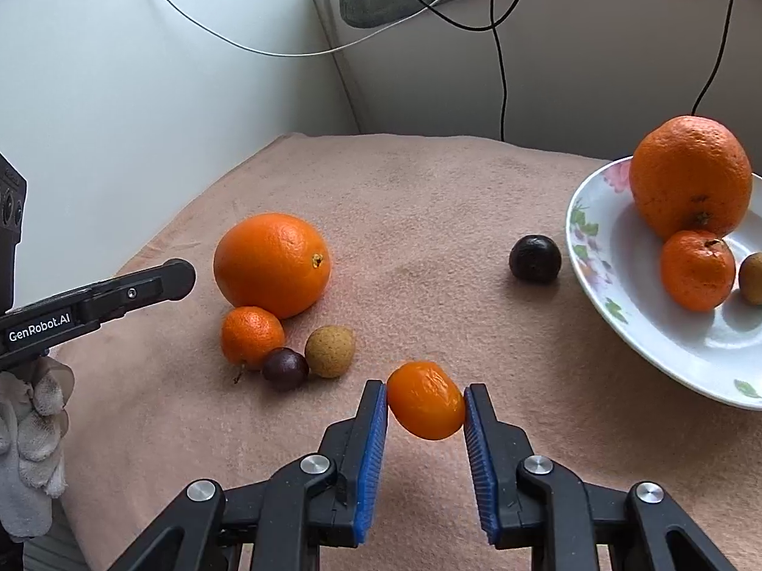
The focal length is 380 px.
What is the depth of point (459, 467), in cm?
13.8
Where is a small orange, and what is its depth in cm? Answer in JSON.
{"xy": [426, 402], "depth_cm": 11.2}
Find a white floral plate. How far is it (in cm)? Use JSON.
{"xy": [741, 355], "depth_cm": 12.5}
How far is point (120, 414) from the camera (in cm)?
19.4
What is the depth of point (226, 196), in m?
0.377
